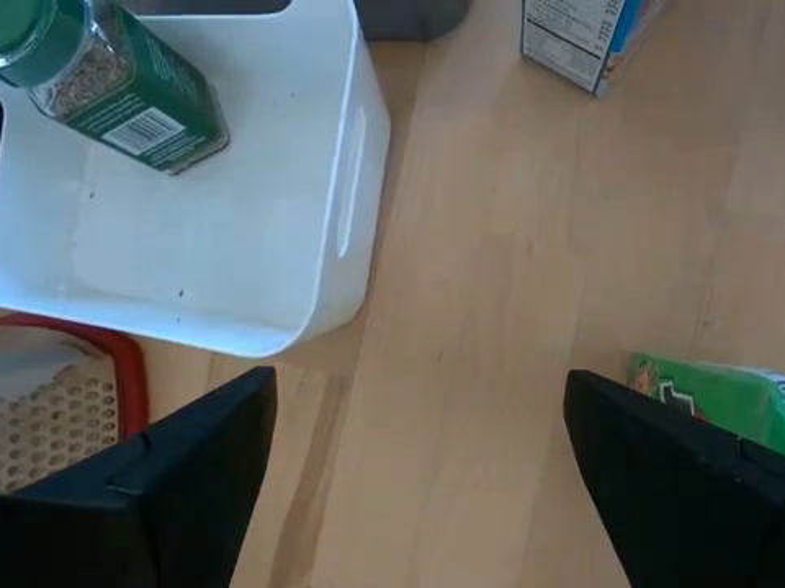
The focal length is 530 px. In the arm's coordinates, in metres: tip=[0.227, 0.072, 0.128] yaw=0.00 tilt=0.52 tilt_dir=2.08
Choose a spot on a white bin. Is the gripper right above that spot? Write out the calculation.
White bin: at (169, 213)
Spot straight below the gripper: (474, 369)
Offset right in the picture ≈ -0.161 m
Offset up in the picture ≈ 0.083 m
Picture right, in the arm's axes = (cos(yaw), sin(yaw)) = (cos(0.00), sin(0.00)) = (1.000, 0.000)
Picture up, in the arm's axes = (-sin(yaw), cos(yaw)) = (0.000, 1.000)
Move = offset right × picture right + offset up × picture up = -0.161 × (1.000, 0.000) + 0.083 × (0.000, 1.000) = (-0.161, 0.083) m
Goal = tip + move = (0.227, 0.072) + (-0.161, 0.083) = (0.066, 0.155) m
Length of the move = √((-0.161)² + 0.083²) = 0.181 m
Lined up (within 0.02 m)? 0.181 ≥ 0.02, so no
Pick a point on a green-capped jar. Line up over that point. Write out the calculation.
Green-capped jar: at (87, 74)
Spot straight below the gripper: (474, 369)
Offset right in the picture ≈ -0.133 m
Offset up in the picture ≈ 0.112 m
Picture right, in the arm's axes = (cos(yaw), sin(yaw)) = (cos(0.00), sin(0.00)) = (1.000, 0.000)
Picture up, in the arm's axes = (-sin(yaw), cos(yaw)) = (0.000, 1.000)
Move = offset right × picture right + offset up × picture up = -0.133 × (1.000, 0.000) + 0.112 × (0.000, 1.000) = (-0.133, 0.112) m
Goal = tip + move = (0.227, 0.072) + (-0.133, 0.112) = (0.094, 0.184) m
Length of the move = √((-0.133)² + 0.112²) = 0.174 m
Lined up already (within 0.02 m)? 0.174 ≥ 0.02, so no
